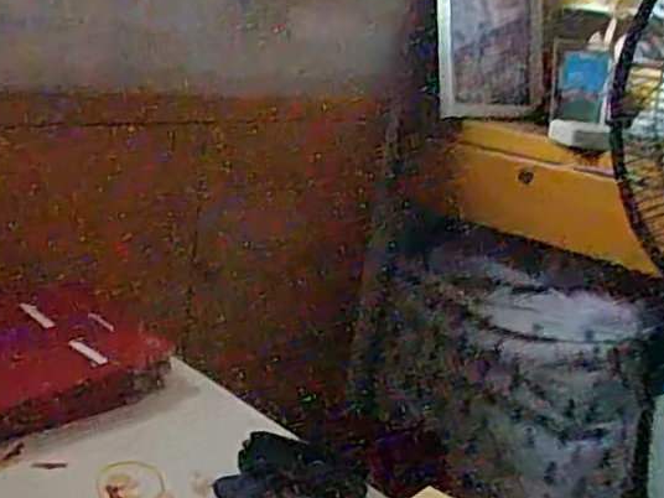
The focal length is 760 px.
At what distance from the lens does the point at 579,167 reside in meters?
1.153

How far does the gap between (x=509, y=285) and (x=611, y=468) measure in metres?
0.332

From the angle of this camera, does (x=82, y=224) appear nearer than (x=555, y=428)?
Yes

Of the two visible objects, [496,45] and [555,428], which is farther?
[496,45]

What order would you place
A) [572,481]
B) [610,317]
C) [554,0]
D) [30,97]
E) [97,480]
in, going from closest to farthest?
[97,480], [30,97], [610,317], [572,481], [554,0]

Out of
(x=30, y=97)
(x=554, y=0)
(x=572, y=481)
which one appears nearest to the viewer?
(x=30, y=97)

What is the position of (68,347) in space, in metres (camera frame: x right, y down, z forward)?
(-0.253, 0.095, 0.710)

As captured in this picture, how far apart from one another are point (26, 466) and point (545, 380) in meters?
0.888

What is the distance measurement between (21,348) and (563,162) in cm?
83.6

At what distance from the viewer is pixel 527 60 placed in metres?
1.471

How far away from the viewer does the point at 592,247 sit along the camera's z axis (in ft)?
3.765

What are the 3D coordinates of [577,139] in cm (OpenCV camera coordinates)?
(36.6, -16.4, 116.6)

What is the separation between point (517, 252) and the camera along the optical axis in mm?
1310

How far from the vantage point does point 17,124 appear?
2.478ft

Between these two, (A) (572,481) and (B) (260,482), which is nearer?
(B) (260,482)

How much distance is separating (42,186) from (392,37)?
725mm

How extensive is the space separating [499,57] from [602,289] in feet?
1.922

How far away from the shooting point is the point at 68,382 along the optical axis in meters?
0.693

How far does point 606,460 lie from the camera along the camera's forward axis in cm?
126.8

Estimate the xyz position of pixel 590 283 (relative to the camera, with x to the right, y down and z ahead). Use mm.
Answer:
(388, 51, 1180)

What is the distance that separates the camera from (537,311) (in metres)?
1.284

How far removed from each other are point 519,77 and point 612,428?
0.668 metres

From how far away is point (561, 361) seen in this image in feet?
3.993
